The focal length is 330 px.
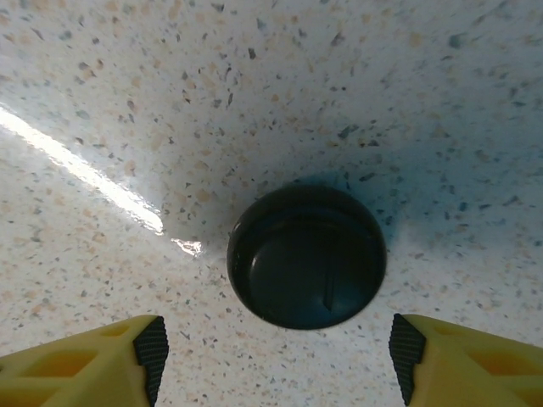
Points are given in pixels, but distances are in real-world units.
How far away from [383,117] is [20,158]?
111 mm

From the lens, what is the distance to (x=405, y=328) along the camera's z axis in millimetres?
83

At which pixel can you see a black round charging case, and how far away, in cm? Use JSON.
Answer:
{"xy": [307, 257], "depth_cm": 9.4}

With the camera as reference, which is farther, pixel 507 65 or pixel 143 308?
pixel 143 308

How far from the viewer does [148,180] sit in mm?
105

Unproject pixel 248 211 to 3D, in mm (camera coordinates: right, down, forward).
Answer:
(-7, 1, 99)

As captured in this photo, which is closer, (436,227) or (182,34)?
(182,34)

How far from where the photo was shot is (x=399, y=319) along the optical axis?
3.41 inches

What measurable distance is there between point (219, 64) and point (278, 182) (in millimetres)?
39

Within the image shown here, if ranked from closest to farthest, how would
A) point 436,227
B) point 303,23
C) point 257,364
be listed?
point 303,23, point 436,227, point 257,364

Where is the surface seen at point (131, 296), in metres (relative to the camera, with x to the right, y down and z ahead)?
(-0.054, 0.034, 0.125)

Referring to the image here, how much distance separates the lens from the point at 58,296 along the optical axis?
0.125m

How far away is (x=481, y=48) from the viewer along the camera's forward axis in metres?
0.089

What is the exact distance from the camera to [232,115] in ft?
0.317

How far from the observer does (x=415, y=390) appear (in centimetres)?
7.8

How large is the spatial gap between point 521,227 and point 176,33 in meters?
0.125

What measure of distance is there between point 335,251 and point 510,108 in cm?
6.6

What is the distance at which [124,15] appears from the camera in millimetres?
86
